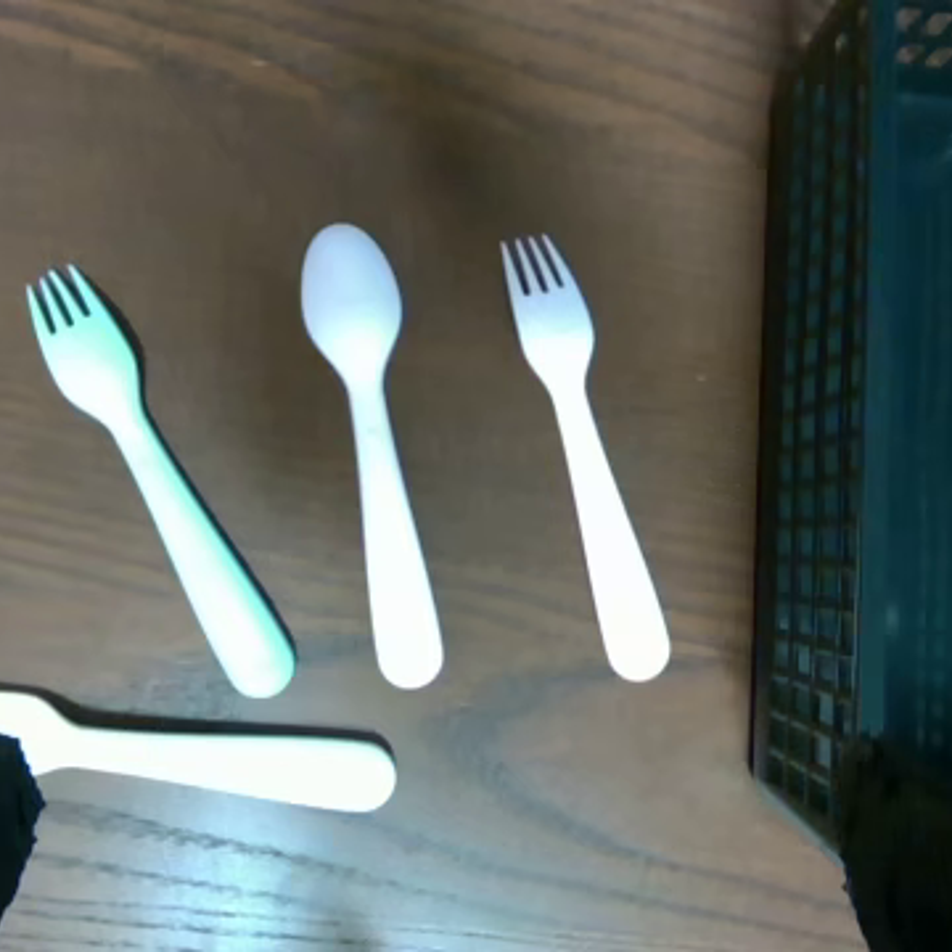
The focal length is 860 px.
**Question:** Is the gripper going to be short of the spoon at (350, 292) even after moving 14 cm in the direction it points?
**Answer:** yes

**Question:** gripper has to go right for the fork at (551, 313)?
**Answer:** yes

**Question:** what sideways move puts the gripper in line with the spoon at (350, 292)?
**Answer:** left: 2.5 cm

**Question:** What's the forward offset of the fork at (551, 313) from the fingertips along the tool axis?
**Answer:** 22.3 cm

